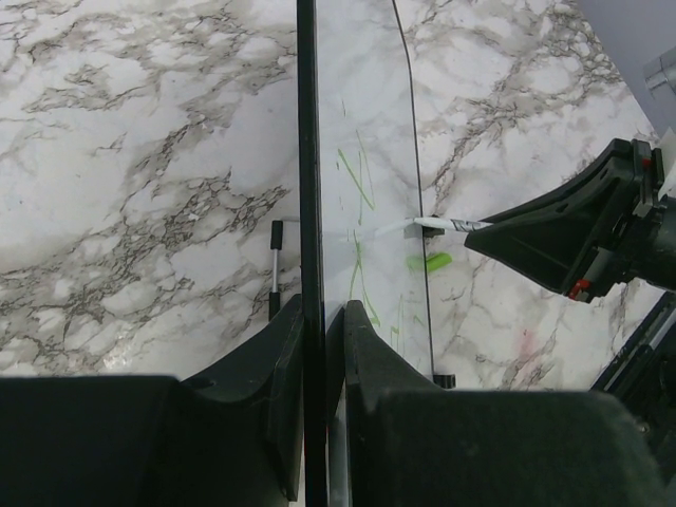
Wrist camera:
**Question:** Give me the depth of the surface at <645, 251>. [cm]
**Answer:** 25.7 cm.

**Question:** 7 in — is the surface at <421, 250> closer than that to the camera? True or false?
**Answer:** False.

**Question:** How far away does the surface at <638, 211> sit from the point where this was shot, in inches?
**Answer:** 9.6 in.

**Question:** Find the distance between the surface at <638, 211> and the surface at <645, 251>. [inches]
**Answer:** 1.2 in.

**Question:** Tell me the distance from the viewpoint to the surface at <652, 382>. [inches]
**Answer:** 20.0 in.

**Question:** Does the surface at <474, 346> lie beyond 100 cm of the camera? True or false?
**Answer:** False.

